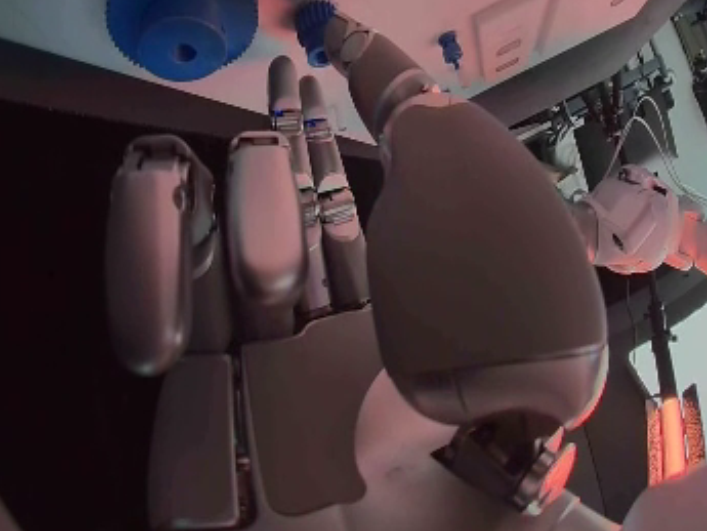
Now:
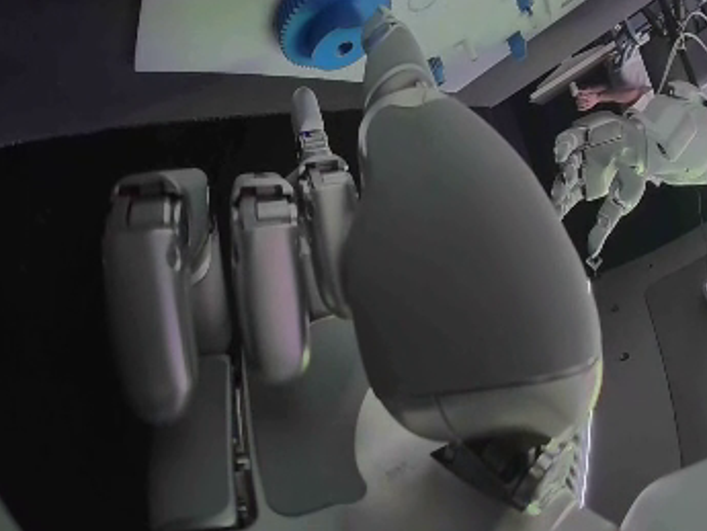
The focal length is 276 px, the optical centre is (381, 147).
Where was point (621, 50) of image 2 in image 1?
[556, 130]
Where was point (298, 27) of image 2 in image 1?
[122, 12]
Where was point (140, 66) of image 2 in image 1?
out of view
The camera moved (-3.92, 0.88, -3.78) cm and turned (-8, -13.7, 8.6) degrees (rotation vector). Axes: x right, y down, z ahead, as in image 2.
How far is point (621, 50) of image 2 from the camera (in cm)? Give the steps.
In image 1: (556, 130)
Lens distortion: too large to triangulate
Estimated depth ≈ 113.2 cm
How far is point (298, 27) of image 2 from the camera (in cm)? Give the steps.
In image 1: (122, 12)
Lens distortion: too large to triangulate
Estimated depth ≈ 11.9 cm
